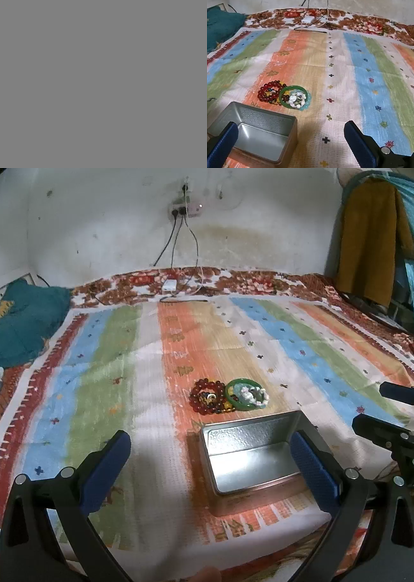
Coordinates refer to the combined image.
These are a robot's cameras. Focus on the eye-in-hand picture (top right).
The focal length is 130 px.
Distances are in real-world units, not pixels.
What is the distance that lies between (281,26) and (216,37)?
442 millimetres

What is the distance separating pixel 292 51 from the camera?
548 millimetres

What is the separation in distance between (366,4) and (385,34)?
0.33 metres

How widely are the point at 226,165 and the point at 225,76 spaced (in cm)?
33.0

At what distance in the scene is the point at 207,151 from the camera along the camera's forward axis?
55 mm

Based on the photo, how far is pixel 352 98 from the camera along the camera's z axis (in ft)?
1.14

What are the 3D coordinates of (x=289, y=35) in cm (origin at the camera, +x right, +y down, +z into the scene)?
(-10.8, -26.9, 69.7)

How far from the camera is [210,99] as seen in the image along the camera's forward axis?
307mm

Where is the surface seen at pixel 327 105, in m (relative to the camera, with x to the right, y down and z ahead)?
(0.043, 0.054, 0.325)

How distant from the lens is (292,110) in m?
0.31

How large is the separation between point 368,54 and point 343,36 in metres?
0.22

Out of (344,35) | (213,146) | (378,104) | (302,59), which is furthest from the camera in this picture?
(344,35)

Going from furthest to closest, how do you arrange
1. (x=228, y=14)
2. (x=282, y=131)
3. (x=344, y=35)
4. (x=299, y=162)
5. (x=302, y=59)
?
(x=228, y=14), (x=344, y=35), (x=302, y=59), (x=282, y=131), (x=299, y=162)

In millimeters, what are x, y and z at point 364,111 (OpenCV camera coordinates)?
(137, 68, 312)

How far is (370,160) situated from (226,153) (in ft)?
0.32

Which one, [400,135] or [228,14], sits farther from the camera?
[228,14]

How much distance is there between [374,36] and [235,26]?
38.44 inches

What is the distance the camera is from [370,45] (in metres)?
0.65

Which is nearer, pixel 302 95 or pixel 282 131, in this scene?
pixel 282 131

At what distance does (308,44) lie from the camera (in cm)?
61.6

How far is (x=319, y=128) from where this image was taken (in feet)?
0.88

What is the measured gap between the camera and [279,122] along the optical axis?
235mm
